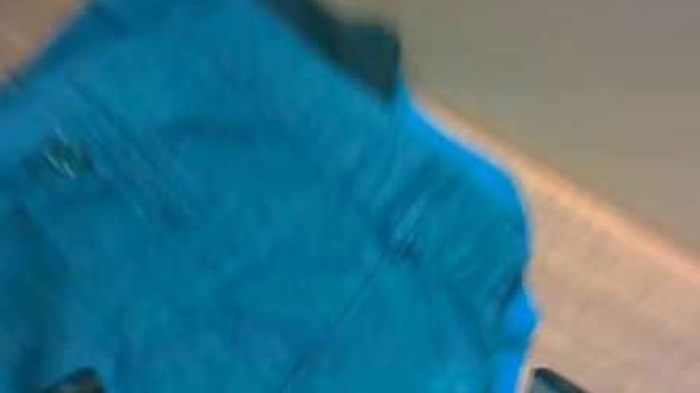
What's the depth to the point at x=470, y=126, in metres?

Depth: 0.307 metres.

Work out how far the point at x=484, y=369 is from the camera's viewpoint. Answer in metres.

That's 0.235 metres.

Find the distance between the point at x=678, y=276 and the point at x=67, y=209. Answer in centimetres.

Roughly 30.8 centimetres.

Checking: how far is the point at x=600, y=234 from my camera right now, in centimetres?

Approximately 29.1 centimetres.

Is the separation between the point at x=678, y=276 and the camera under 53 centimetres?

yes

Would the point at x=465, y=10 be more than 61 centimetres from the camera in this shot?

no

